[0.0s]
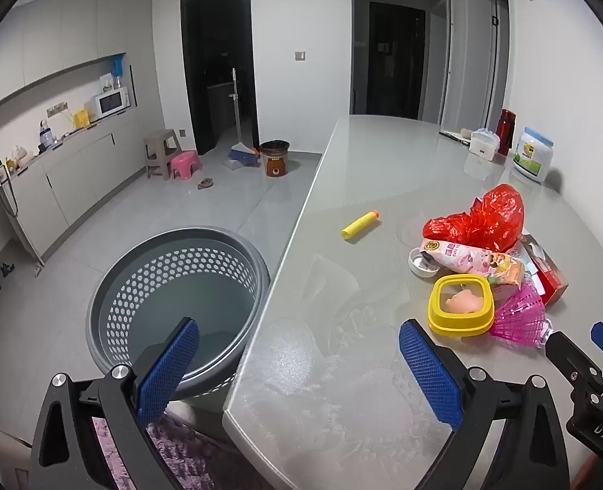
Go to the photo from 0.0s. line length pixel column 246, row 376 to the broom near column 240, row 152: 2.297 meters
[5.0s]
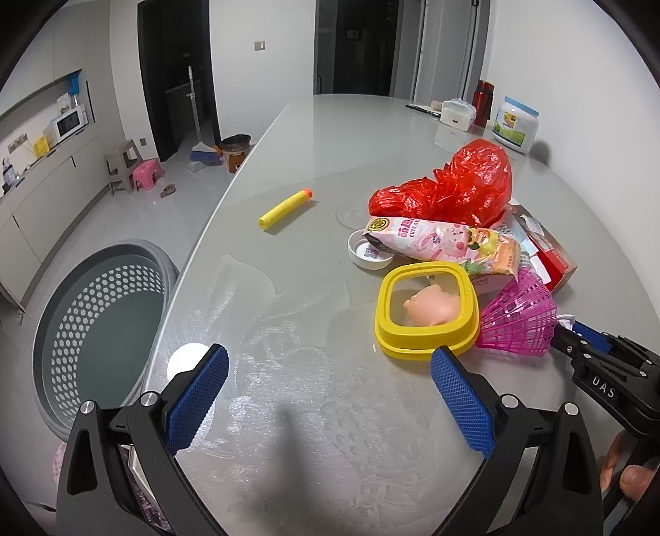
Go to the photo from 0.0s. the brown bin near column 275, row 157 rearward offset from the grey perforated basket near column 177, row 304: 1.591 meters
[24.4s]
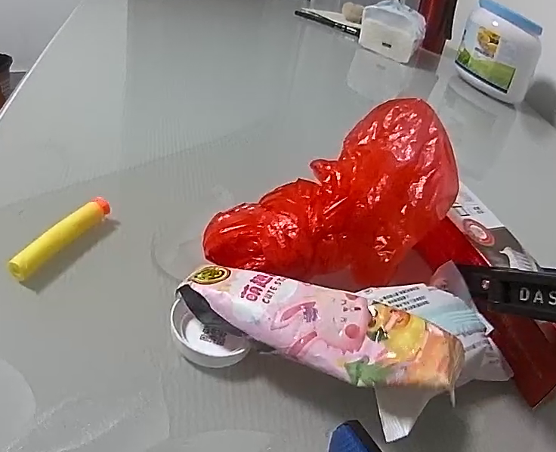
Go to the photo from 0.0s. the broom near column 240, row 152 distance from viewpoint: 2.196 meters
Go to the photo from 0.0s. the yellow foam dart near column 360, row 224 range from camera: 0.317 meters
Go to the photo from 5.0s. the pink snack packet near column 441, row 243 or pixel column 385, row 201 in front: the pink snack packet near column 441, row 243
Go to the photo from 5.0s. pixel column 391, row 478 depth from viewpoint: 0.107 meters
